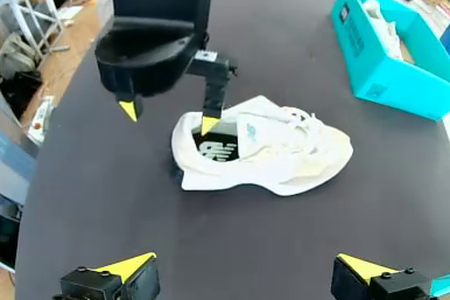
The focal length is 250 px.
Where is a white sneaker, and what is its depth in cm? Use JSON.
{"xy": [268, 145], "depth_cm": 31.4}
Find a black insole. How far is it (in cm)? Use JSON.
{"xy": [219, 147], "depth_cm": 36.1}
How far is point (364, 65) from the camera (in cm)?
45.8
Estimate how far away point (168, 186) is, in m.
0.372
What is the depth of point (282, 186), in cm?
37.0
